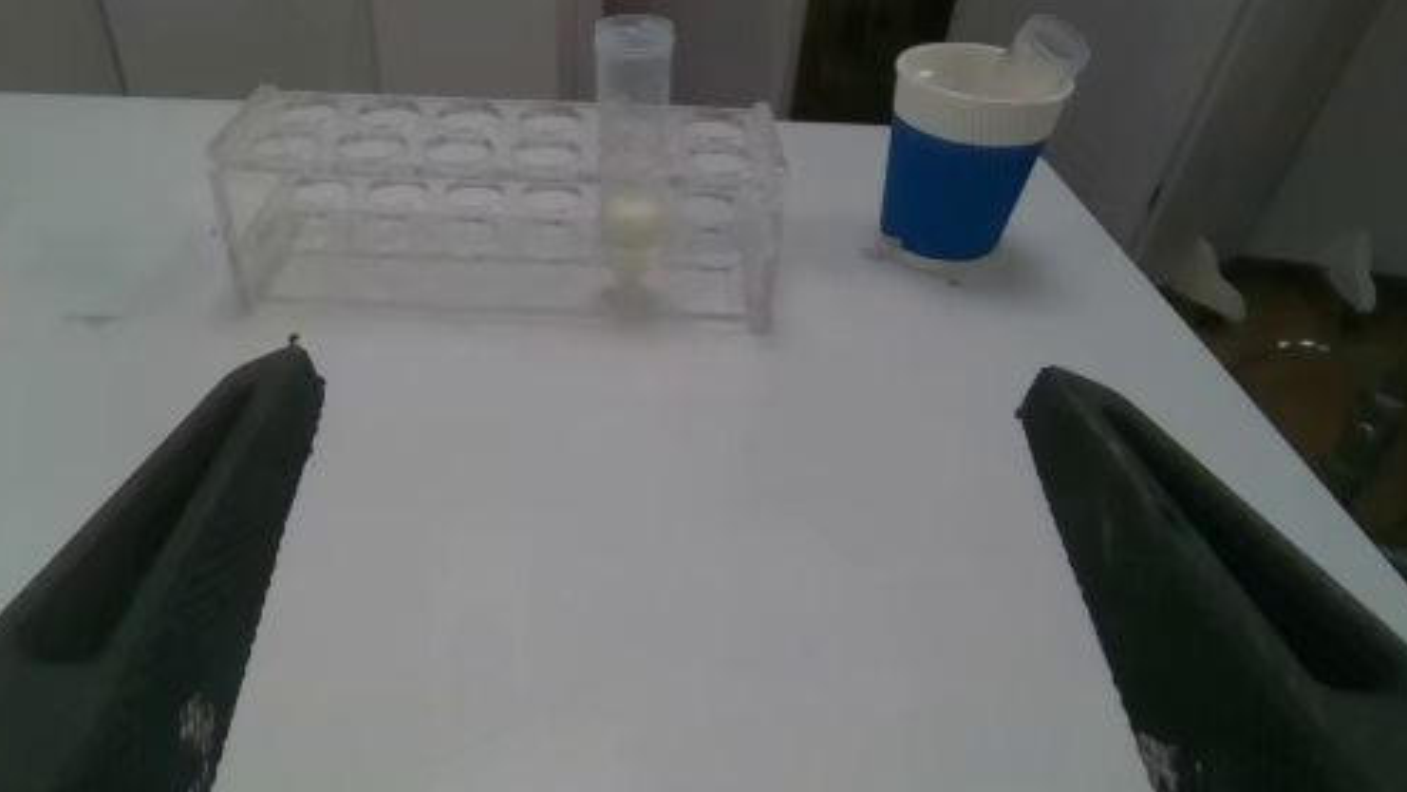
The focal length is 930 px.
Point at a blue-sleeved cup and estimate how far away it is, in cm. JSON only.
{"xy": [978, 103], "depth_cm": 39.5}
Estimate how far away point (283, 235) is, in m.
0.413
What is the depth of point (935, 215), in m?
0.439
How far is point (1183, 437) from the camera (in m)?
0.367
